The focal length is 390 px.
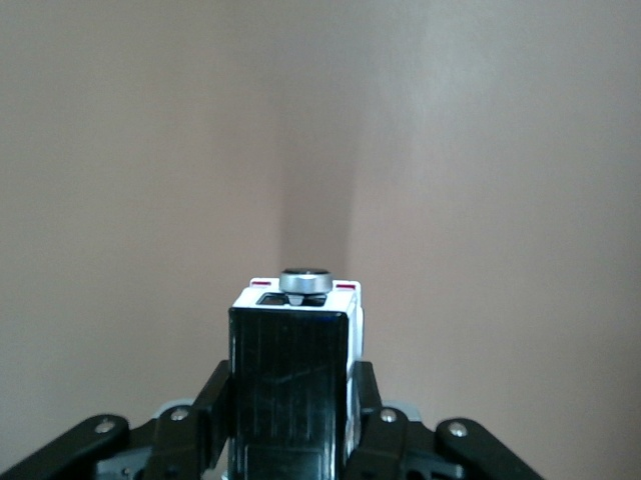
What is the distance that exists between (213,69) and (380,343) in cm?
25.4

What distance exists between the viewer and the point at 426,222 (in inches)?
11.78

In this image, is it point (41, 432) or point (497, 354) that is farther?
point (41, 432)

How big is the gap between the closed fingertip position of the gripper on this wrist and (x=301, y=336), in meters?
0.04

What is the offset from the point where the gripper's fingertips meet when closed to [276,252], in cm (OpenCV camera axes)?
(-2.6, -5.1, 14.6)

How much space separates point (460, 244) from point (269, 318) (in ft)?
0.67

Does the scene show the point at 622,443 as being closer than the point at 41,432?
Yes

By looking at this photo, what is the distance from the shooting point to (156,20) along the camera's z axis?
302mm

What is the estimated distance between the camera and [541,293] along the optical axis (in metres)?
0.30

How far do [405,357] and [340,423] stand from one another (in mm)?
186

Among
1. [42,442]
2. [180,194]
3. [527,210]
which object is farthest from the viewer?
[42,442]

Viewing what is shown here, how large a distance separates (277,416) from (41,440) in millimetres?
327

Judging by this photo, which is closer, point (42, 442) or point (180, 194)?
point (180, 194)

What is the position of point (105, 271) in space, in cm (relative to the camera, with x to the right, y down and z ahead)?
(-18.2, 2.5, 32.3)

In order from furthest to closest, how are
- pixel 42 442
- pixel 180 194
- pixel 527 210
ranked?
pixel 42 442
pixel 180 194
pixel 527 210

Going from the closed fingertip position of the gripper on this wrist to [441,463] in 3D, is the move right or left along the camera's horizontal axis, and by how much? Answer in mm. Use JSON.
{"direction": "right", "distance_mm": 42}

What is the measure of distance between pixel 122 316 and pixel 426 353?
0.25 meters

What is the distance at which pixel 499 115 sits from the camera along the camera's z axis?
0.944ft

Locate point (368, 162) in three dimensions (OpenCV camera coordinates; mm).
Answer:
(35, -61, 299)

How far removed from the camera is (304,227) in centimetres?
30.7

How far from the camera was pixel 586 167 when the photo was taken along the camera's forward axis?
0.939 feet

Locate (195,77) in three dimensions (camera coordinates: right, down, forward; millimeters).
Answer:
(-100, -130, 304)

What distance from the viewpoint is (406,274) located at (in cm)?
30.4

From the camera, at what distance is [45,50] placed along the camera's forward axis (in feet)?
1.02

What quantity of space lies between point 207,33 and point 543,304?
1.103ft

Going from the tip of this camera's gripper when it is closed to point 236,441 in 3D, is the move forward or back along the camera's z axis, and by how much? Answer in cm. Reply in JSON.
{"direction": "back", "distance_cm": 2.8}

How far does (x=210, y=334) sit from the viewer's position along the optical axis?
32.0cm
